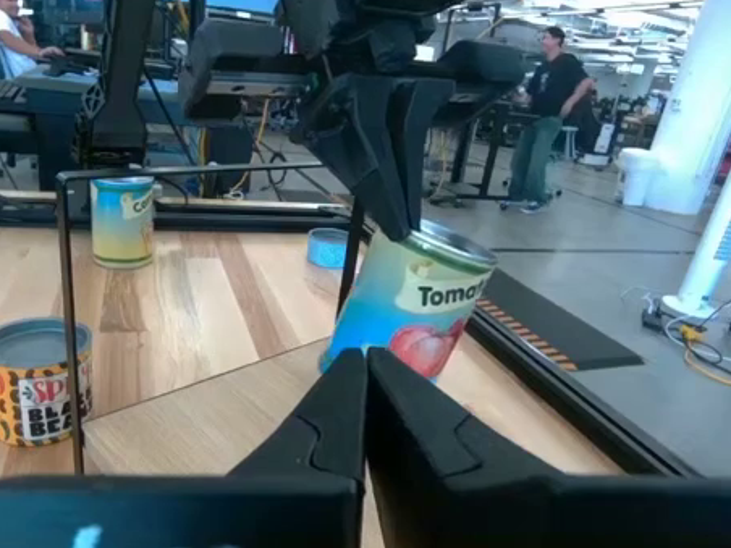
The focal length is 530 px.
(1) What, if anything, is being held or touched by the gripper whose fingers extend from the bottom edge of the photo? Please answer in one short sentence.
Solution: The gripper at the bottom edge does not appear to be holding anything, as its fingers are closed together.
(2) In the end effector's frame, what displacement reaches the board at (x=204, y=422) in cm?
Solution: left 6.9 centimeters; down 11.3 centimeters; forward 14.2 centimeters
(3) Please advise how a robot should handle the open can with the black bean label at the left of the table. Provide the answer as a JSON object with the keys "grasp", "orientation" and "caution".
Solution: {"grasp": "Grip the can around its sides with moderate, even force.", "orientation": "Keep it upright so that anything inside does not spill.", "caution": "Avoid pressing on the open rim, which may be sharp, and avoid denting the sides."}
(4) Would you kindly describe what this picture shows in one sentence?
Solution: The picture shows a robotic workspace with labelled cans on and above a wooden tabletop, a black robot arm gripping one tilted can, and people in a large open workshop in the background.
